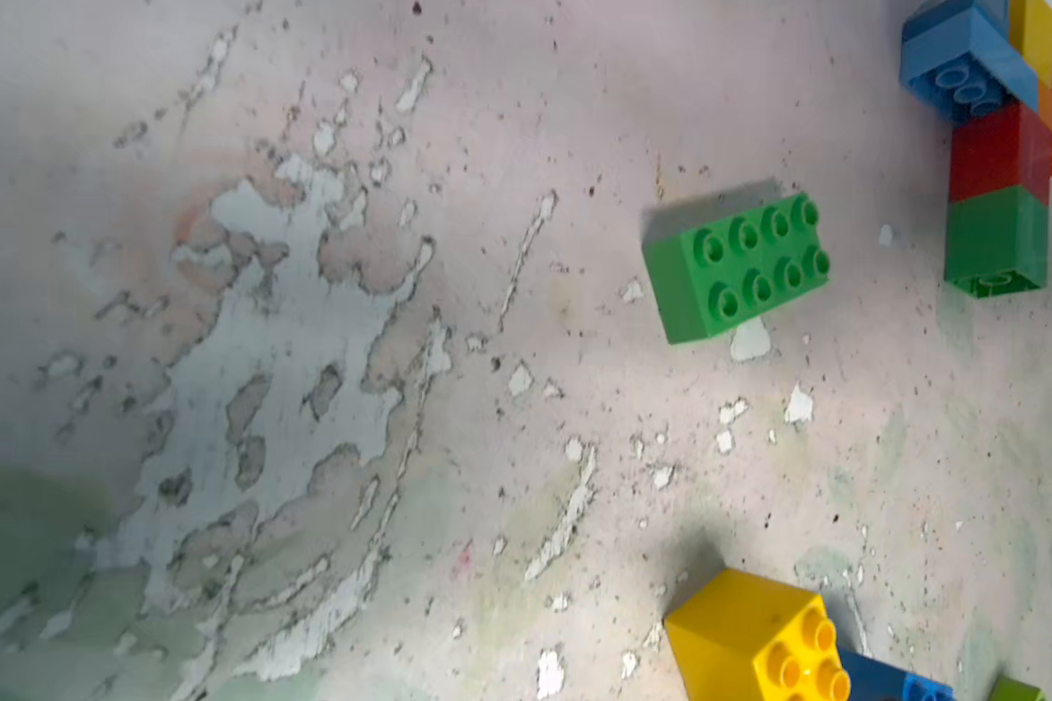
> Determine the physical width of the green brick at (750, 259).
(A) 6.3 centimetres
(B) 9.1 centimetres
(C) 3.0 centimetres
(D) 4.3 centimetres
(C)
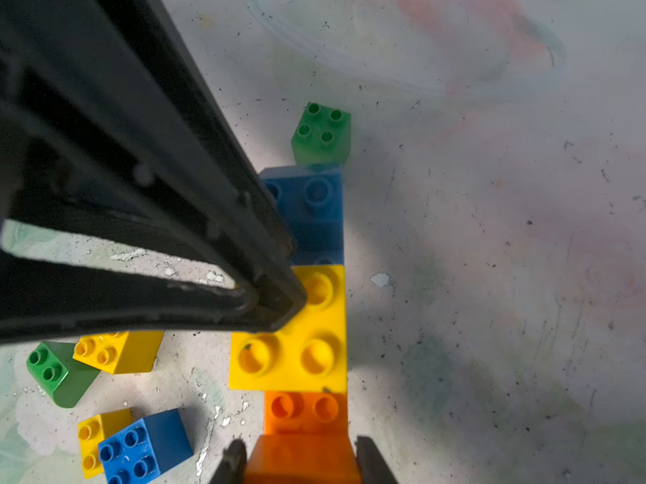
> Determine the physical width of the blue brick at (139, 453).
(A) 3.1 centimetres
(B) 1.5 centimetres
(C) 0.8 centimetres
(A)
